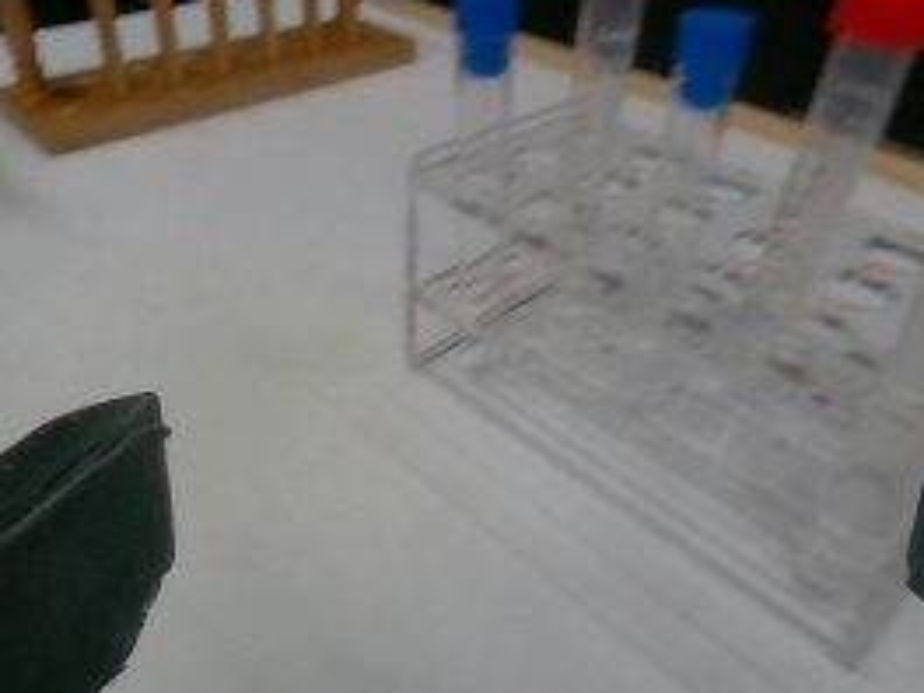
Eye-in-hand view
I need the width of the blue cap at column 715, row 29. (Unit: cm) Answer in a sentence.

The true width of the blue cap at column 715, row 29 is 1.5 centimeters.

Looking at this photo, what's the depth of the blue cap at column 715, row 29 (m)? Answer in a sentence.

The camera sees the blue cap at column 715, row 29 at a depth of 0.170 meters.

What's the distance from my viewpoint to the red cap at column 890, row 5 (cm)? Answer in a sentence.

The red cap at column 890, row 5 lies at roughly 15.9 centimeters from the camera.

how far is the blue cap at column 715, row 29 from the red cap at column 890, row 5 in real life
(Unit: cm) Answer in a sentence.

Going straight from the red cap at column 890, row 5 to the blue cap at column 715, row 29 covers 3.5 centimeters.

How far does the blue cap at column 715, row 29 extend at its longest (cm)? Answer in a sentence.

Along its longest axis, the blue cap at column 715, row 29 measures 2.1 centimeters.

